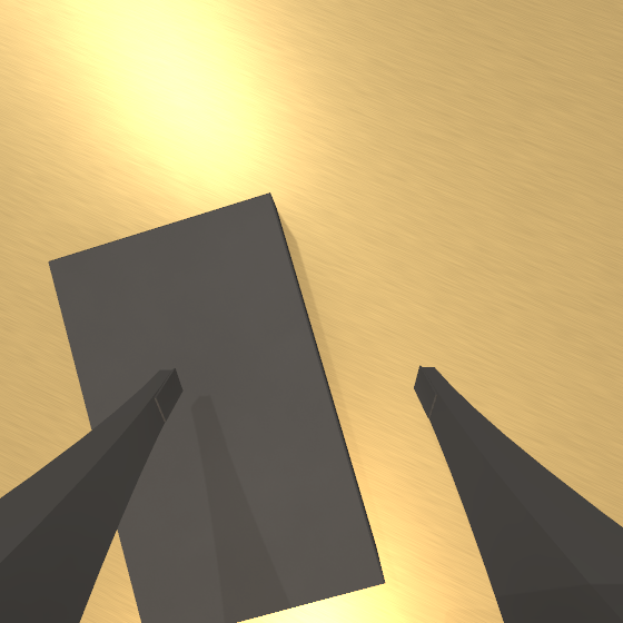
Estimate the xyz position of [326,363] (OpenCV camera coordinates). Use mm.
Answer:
(8, 29, 144)

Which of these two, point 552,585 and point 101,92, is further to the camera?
point 101,92

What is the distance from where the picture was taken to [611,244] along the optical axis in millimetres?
141

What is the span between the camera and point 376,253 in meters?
0.145

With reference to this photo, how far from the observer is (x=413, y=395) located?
0.466 feet

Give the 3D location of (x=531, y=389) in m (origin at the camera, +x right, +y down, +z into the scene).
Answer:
(0.119, 0.042, 0.140)

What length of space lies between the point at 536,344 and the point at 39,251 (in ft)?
0.942

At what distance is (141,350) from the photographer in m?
0.127

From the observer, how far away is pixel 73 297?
0.129 metres

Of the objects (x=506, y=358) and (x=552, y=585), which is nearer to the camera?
(x=552, y=585)

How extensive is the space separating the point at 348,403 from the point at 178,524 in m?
0.100

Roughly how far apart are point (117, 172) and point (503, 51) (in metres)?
0.231

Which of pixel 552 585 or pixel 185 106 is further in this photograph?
pixel 185 106

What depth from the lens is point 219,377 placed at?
0.411ft

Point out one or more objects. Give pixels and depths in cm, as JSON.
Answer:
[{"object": "box", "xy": [238, 424], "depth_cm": 12.4}]

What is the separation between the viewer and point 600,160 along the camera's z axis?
14.2 cm

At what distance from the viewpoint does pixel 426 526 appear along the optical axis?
0.459 ft

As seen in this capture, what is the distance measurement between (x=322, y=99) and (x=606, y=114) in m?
0.157
